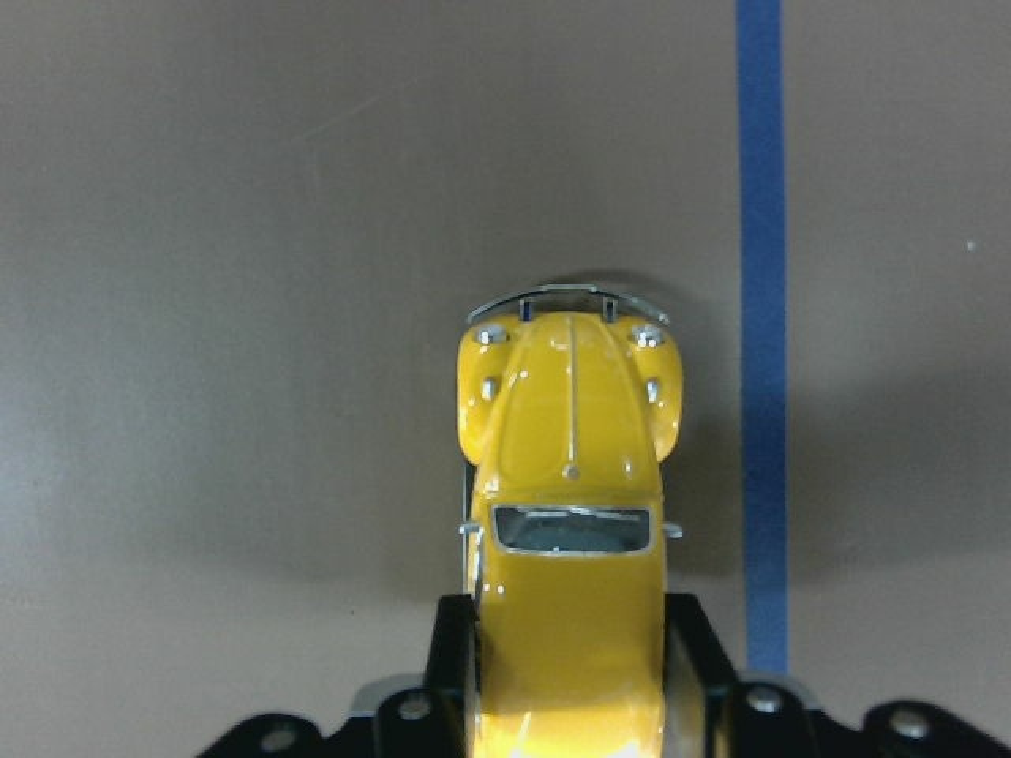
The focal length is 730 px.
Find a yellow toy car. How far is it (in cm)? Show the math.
Location: (566, 387)
Edge pixels: (466, 521), (662, 521)
Span in the image = 662 − 466 = 196 px
Actual span ≈ 3.8 cm
Distance = focal length × actual span / span in the image = 730 × 3.8 / 196 = 14.2 cm
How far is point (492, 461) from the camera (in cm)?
14.4
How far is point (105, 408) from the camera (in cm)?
17.4
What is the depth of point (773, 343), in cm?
17.3
